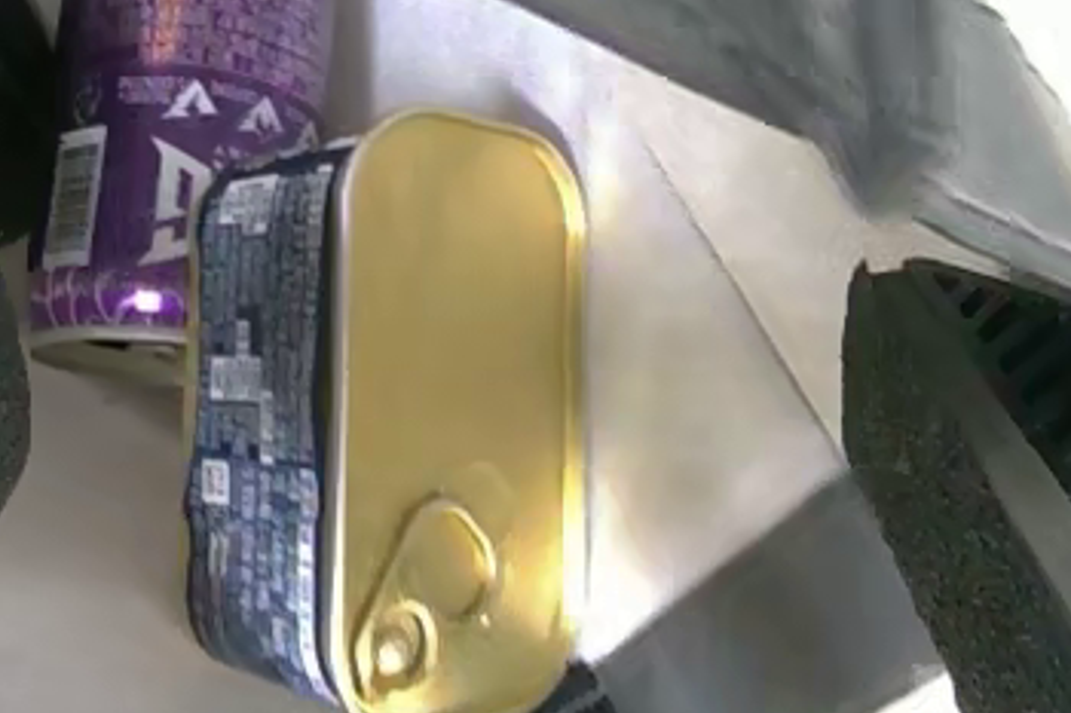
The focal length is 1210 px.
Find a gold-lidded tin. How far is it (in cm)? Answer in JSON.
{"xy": [387, 466], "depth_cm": 20.1}
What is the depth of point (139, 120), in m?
0.228
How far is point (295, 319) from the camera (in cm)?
20.5
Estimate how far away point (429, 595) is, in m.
0.204
